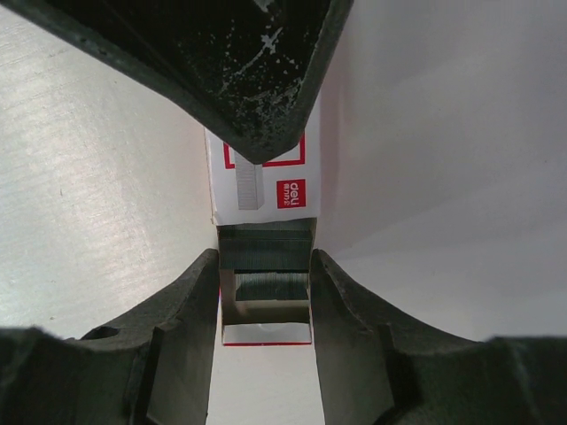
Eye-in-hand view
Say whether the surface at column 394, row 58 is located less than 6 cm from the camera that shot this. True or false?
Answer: false
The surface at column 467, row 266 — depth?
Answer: 15.8 cm
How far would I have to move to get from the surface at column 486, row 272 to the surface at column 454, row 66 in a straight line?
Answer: 8.4 cm
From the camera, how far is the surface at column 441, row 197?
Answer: 14.7 cm
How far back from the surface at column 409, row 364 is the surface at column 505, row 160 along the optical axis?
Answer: 9.8 cm
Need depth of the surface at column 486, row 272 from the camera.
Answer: 16.0 cm
